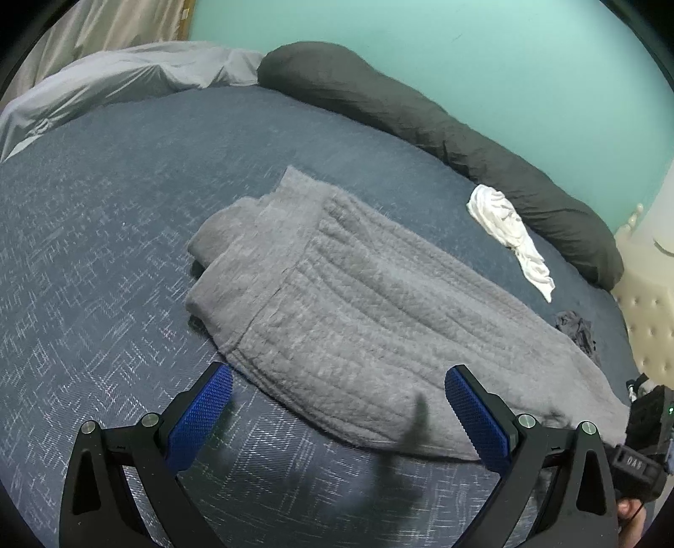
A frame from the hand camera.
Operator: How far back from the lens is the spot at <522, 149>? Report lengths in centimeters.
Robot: I'd say 79.4 cm.
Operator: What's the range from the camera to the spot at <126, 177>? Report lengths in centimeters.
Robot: It's roughly 20.6 cm from the lens.
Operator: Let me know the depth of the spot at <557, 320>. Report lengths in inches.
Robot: The camera is 14.9 in from the spot at <557, 320>.
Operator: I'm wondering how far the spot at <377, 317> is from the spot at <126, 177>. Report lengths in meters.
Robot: My estimate is 0.310 m.
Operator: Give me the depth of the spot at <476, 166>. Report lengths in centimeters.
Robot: It's about 71.3 cm away.
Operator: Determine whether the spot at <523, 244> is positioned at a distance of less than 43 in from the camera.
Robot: Yes.
